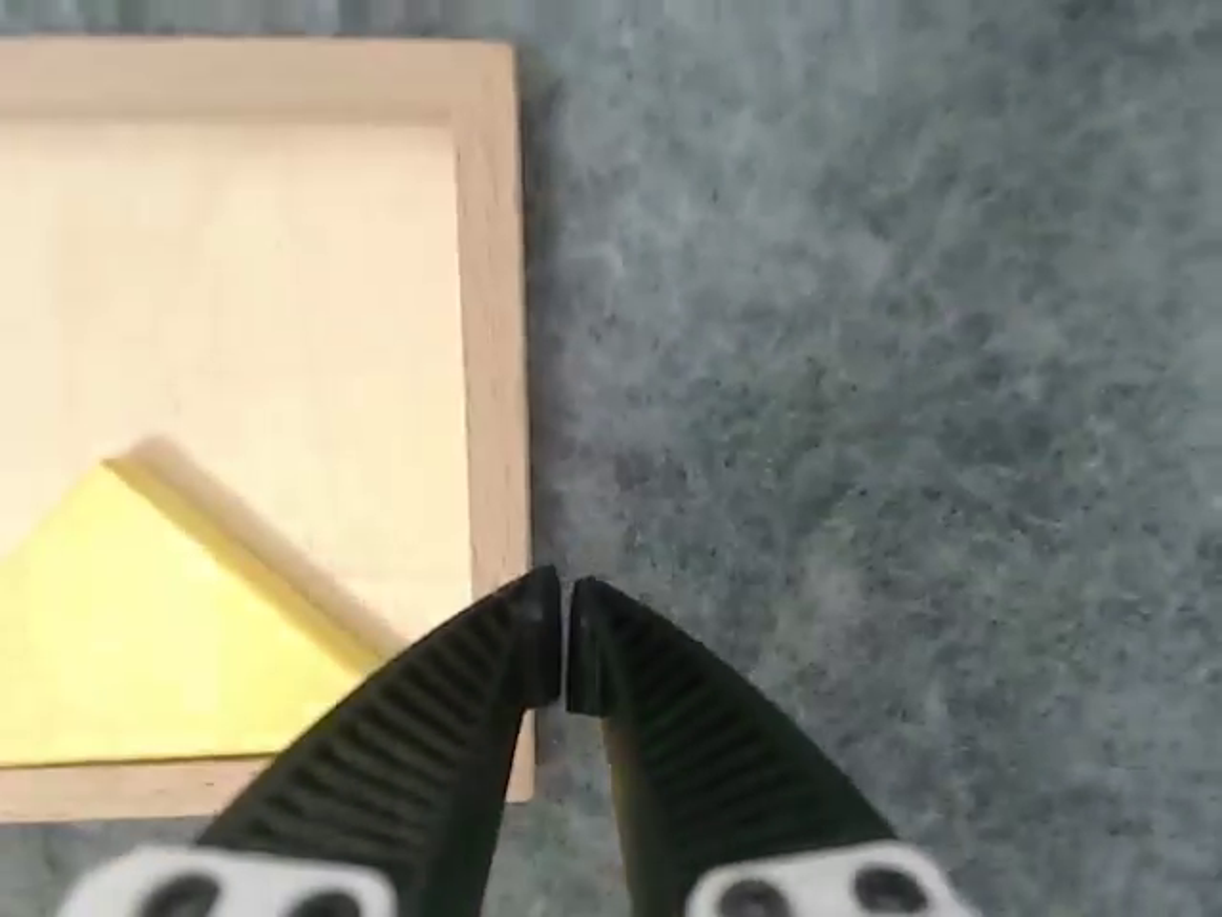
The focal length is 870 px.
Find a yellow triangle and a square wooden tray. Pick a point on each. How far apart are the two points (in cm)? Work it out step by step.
Yellow triangle: pixel (155, 644), depth ~ 14.0 cm
Square wooden tray: pixel (260, 237), depth ~ 13.9 cm
Offset in the image plane ~ 6.7 cm
Depth offset = 14.0 - 13.9 = 0.1 cm
Distance = sqrt(offset in the image plane**2 + depth offset**2) = sqrt(6.7**2 + 0.1**2) = 6.7 cm
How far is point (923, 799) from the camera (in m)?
0.16
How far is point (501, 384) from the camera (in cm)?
14.0
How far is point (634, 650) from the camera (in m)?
0.11
